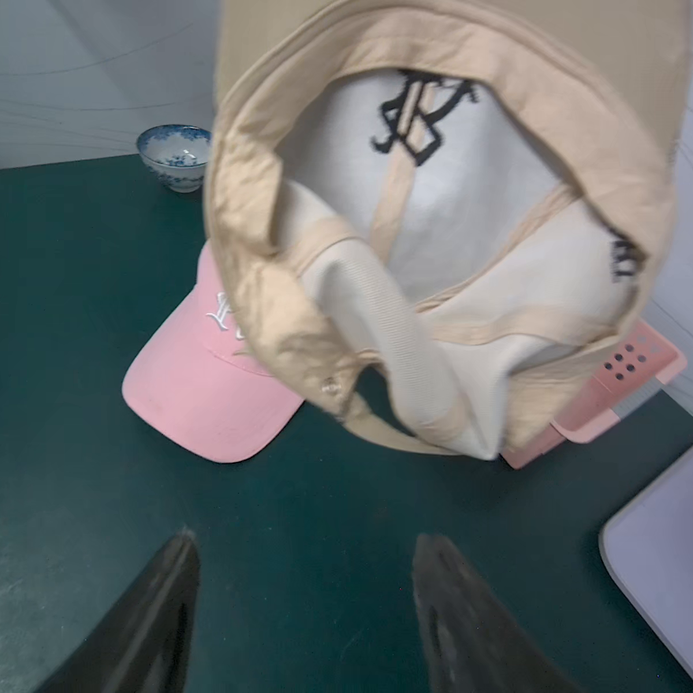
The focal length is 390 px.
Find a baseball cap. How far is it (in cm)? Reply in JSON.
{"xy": [439, 211], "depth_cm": 20.8}
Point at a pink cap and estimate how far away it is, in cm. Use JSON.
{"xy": [205, 372], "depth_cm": 37.0}
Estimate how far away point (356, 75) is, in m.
0.191
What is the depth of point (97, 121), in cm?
59.5
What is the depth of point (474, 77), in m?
0.184
